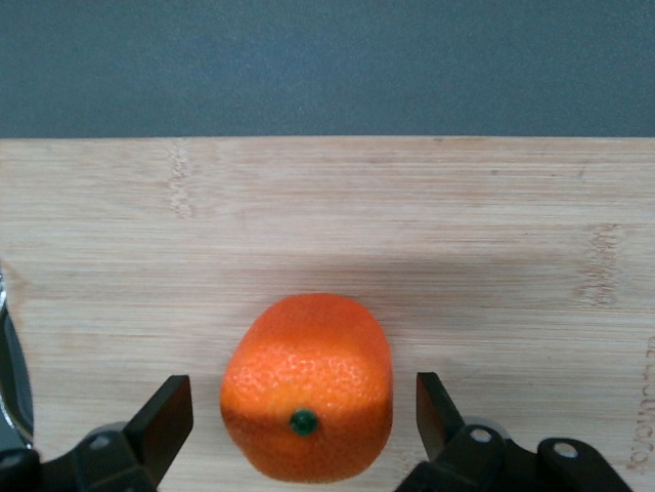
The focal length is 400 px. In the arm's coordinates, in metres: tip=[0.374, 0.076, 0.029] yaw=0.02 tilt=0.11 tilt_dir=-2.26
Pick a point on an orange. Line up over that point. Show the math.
Orange: at (306, 385)
Going straight down, the gripper lands at: (305, 400)
Gap right in the picture ~ 0.005 m
Gap up in the picture ~ 0.024 m
Picture right, in the arm's axes = (cos(yaw), sin(yaw)) = (cos(0.02), sin(0.02)) = (1.000, 0.020)
Picture up, in the arm's axes = (-sin(yaw), cos(yaw)) = (-0.020, 1.000)
Move = gap right * picture right + gap up * picture up = 0.005 * (1.000, 0.020) + 0.024 * (-0.020, 1.000) = (0.005, 0.024) m
Target = tip + move = (0.374, 0.076) + (0.005, 0.024) = (0.379, 0.100) m
Distance to move = sqrt(0.005**2 + 0.024**2) = 0.025 m
Lined up to begin with (within 0.02 m)? 0.025 >= 0.02, so no
